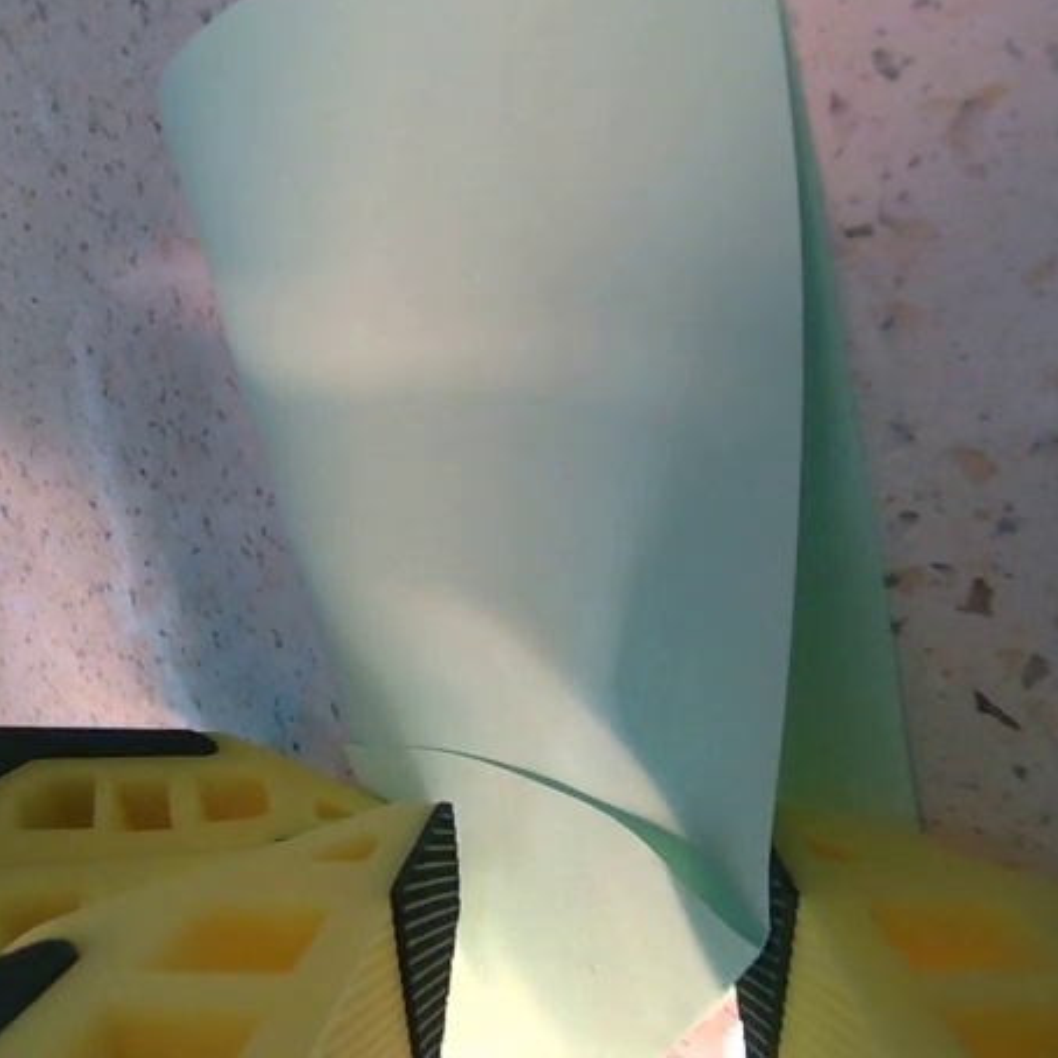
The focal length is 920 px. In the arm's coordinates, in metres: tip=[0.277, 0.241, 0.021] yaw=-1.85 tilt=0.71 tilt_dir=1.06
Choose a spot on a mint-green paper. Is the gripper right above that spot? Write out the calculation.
Mint-green paper: pixel (488, 171)
Spot straight below the gripper: (670, 783)
Error right in the image ≈ -0.025 m
Error up in the image ≈ 0.066 m
Image right, in the arm's axes = (cos(yaw), sin(yaw)) = (cos(-1.85), sin(-1.85)) = (-0.276, -0.961)
Image up, in the arm's axes = (-sin(yaw), cos(yaw)) = (0.961, -0.276)
Move = error right * image right + error up * image up = -0.025 * (-0.276, -0.961) + 0.066 * (0.961, -0.276) = (0.070, 0.006) m
New position = tip + move = (0.277, 0.241) + (0.070, 0.006) = (0.347, 0.247) m
Distance to move = sqrt(0.070^2 + 0.006^2) = 0.070 m
Lined up (within 0.02 m)? 0.070 >= 0.02, so no
